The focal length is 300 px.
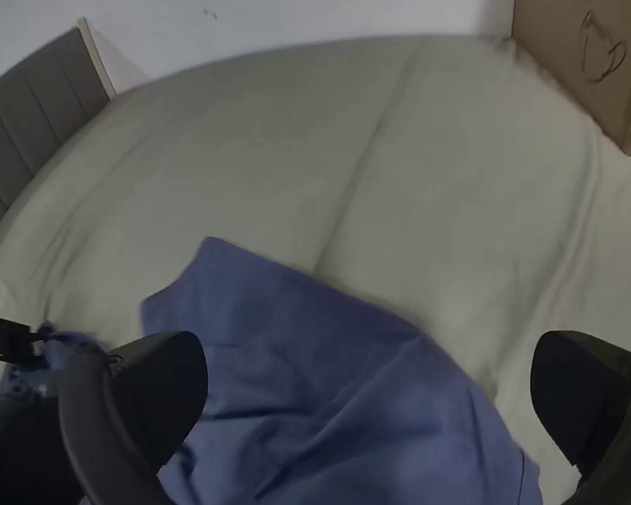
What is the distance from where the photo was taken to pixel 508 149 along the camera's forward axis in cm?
30.6

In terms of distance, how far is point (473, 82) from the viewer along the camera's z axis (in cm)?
42.2

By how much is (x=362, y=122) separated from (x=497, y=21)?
2.149 ft

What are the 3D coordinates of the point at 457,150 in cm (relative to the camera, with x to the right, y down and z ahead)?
(17.5, -12.4, 32.5)

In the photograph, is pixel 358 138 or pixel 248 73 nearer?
pixel 358 138

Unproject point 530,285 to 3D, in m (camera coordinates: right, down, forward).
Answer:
(0.179, 0.036, 0.209)

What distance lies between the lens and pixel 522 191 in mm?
264

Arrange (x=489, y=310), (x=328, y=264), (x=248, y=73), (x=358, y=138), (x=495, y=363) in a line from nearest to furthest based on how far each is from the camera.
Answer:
(x=495, y=363)
(x=489, y=310)
(x=328, y=264)
(x=358, y=138)
(x=248, y=73)

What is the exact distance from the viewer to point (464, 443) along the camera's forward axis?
0.156 meters

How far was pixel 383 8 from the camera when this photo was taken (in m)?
0.618

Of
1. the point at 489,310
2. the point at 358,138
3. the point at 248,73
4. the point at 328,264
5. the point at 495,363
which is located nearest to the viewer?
the point at 495,363

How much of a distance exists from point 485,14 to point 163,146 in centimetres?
89.4

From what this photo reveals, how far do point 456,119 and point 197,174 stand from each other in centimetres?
38.7

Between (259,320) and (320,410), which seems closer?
(320,410)

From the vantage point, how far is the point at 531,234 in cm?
23.4

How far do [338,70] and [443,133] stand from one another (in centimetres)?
32.6

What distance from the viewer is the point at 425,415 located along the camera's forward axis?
17.2 cm

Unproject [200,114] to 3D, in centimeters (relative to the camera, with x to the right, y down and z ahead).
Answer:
(-24.6, -26.9, 54.6)

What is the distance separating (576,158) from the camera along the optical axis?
268 mm

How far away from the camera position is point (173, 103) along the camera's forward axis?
64.1 cm

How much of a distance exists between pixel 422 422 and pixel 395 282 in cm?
11.6

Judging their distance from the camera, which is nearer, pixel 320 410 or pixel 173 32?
pixel 320 410

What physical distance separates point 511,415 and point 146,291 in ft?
1.154
